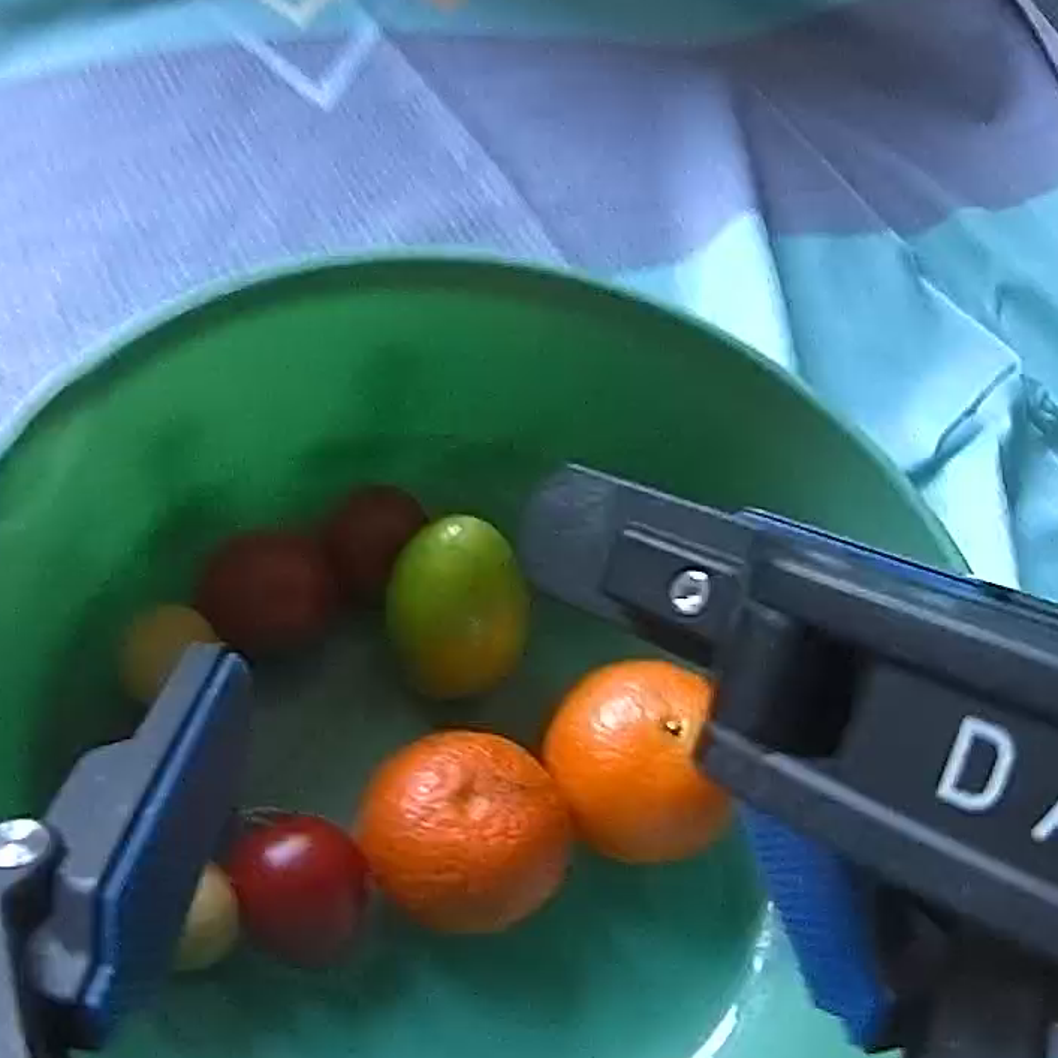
<question>If I'm looking through this camera, how far away is the green fruit at pixel (455, 597) (inches)?</question>
<answer>7.6</answer>
<question>Would the green fruit at pixel (455, 597) go between two walls 0.6 inches apart? Write 1 for yes and 0 for no.</question>
<answer>0</answer>
